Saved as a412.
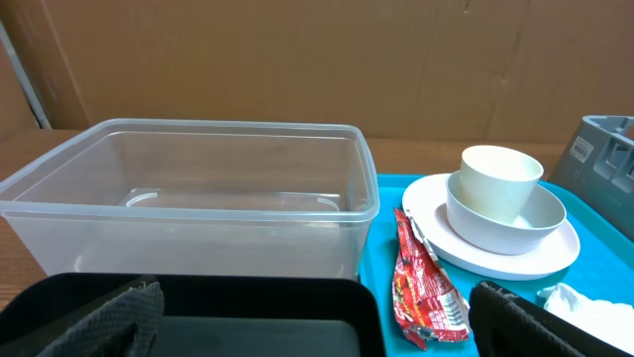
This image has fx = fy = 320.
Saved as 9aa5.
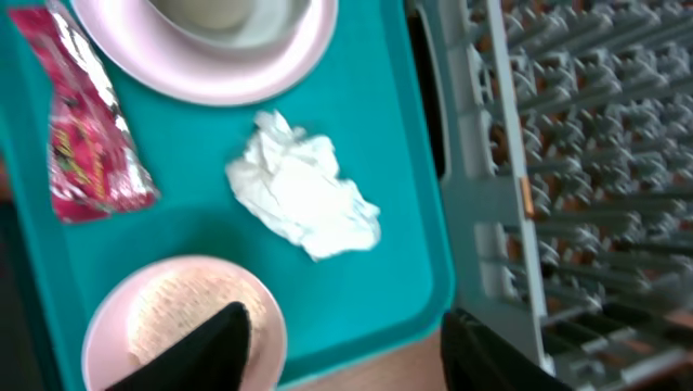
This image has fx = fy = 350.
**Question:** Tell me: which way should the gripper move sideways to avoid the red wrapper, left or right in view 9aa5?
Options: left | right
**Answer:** right

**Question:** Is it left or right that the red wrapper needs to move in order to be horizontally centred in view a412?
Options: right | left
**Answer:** left

